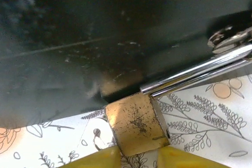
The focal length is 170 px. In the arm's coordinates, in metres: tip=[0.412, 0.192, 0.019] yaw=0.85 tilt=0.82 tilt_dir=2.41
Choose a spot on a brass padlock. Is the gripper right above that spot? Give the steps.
Brass padlock: at (136, 124)
Where the gripper would land: (139, 154)
Error right in the picture ~ -0.002 m
Error up in the picture ~ 0.013 m
Picture right, in the arm's axes = (cos(yaw), sin(yaw)) = (cos(0.85), sin(0.85)) = (0.660, 0.751)
Picture up, in the arm's axes = (-sin(yaw), cos(yaw)) = (-0.751, 0.660)
Move = error right * picture right + error up * picture up = -0.002 * (0.660, 0.751) + 0.013 * (-0.751, 0.660) = (-0.011, 0.007) m
New position = tip + move = (0.412, 0.192) + (-0.011, 0.007) = (0.401, 0.199) m
Length of the move = sqrt((-0.011)**2 + 0.007**2) = 0.013 m
Lined up (within 0.02 m)? 0.013 < 0.02, so yes
